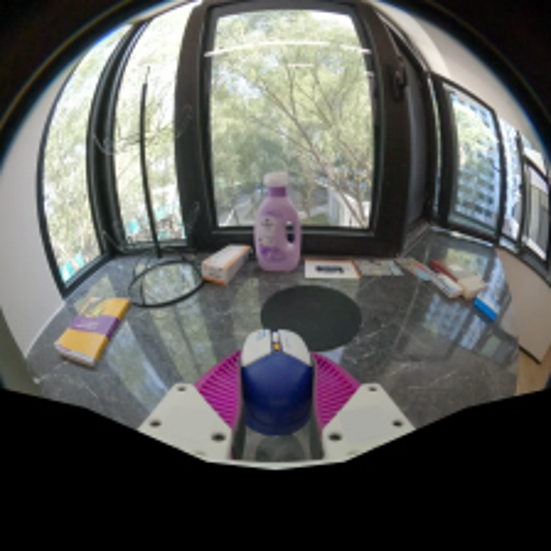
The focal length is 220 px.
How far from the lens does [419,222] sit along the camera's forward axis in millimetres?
1013

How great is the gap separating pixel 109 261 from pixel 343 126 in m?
1.056

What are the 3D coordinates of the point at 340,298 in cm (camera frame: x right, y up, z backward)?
(15.4, -5.7, -49.4)

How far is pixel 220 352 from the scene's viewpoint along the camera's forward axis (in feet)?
1.190

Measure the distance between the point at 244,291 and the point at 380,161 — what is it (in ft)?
1.808

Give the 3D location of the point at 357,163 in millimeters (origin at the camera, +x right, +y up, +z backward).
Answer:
(264, 358, -590)

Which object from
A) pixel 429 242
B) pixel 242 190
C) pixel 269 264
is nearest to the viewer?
pixel 269 264

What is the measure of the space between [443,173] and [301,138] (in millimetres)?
1005

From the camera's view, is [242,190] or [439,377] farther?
[242,190]

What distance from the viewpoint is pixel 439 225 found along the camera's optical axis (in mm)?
1036

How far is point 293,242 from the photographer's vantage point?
0.601 metres

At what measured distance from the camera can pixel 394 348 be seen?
348mm

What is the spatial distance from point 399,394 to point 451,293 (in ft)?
1.282

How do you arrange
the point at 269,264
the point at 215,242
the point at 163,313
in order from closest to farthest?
the point at 163,313, the point at 269,264, the point at 215,242

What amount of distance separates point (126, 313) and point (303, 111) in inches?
30.13

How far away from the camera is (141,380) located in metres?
0.288

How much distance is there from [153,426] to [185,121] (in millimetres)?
725

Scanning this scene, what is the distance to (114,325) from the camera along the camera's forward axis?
393 mm

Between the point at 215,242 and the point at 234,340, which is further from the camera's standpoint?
the point at 215,242

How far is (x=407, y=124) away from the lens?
1.407ft

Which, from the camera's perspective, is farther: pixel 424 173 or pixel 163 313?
pixel 424 173

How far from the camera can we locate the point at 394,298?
485mm

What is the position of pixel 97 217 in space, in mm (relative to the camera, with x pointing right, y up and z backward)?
(-759, 243, -643)
